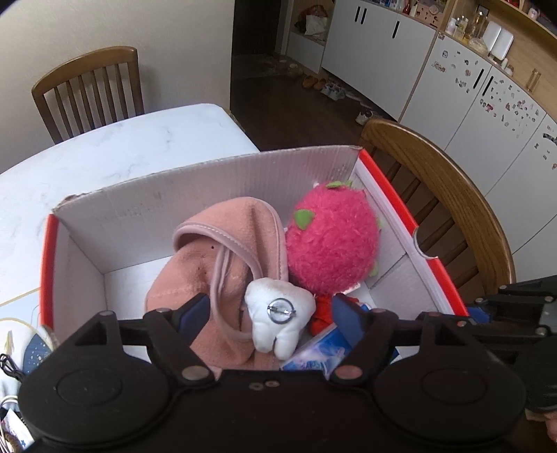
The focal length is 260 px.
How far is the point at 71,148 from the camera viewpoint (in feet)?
1.102

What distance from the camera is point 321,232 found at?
0.599 feet

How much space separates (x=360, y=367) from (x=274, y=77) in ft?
8.499

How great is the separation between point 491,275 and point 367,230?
1.012 feet

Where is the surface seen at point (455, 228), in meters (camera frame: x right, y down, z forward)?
(0.336, -0.017, 0.394)

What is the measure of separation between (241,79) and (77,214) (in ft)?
7.658

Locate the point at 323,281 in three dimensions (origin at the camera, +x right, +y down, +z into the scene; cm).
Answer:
(3.8, 3.4, 19.5)

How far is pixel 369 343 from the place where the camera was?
2.94 inches

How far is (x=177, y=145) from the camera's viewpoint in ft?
1.167

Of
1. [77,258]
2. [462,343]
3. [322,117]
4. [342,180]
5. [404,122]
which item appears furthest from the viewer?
[322,117]

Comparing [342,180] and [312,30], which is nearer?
[342,180]

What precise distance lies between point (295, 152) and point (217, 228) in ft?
0.290

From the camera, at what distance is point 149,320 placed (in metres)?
0.087

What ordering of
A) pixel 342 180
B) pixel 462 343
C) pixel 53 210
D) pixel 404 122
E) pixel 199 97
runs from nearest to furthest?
pixel 462 343 < pixel 53 210 < pixel 342 180 < pixel 199 97 < pixel 404 122

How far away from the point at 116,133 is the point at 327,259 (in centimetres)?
40.7

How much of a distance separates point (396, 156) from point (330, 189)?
1.122 ft

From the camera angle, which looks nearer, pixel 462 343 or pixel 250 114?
pixel 462 343

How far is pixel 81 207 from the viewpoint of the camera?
16.4 cm

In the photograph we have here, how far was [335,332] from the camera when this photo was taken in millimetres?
164

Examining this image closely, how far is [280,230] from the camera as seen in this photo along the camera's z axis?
7.85 inches

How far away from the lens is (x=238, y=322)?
18.7 cm

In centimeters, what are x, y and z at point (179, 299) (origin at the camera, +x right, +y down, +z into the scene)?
(-7.4, 4.9, 19.0)
